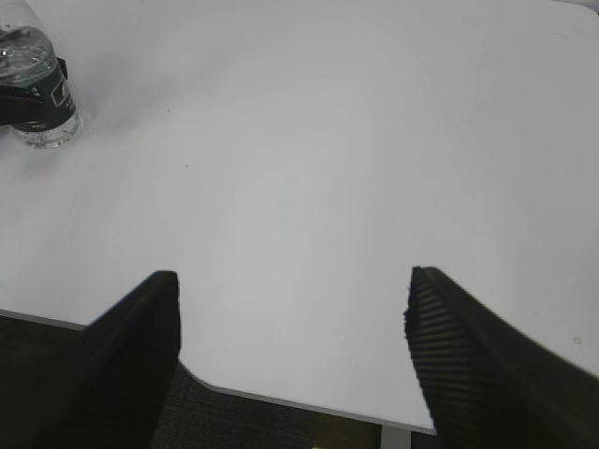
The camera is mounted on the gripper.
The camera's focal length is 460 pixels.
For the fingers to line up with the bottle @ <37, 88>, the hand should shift 21.4 centimetres left.
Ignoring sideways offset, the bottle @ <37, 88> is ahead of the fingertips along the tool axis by 30.5 centimetres.
